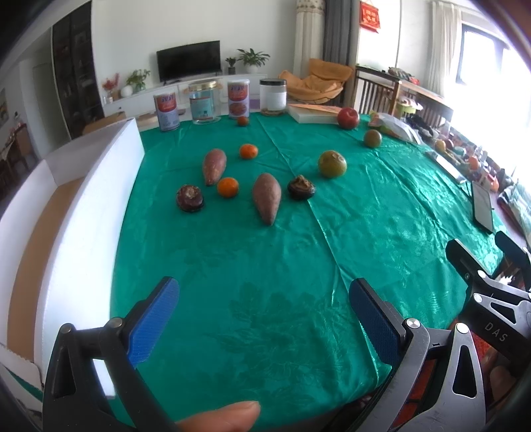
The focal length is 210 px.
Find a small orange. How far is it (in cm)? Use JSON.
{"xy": [227, 186], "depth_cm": 29.0}
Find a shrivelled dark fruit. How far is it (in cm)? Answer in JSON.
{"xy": [190, 201], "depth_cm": 27.0}
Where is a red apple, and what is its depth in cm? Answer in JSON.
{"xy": [347, 117], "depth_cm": 49.2}
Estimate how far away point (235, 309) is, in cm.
18.8
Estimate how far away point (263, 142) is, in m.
0.44
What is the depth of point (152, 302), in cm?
8.0
